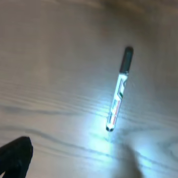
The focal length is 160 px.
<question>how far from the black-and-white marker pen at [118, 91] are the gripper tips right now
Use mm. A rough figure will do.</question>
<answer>163</answer>
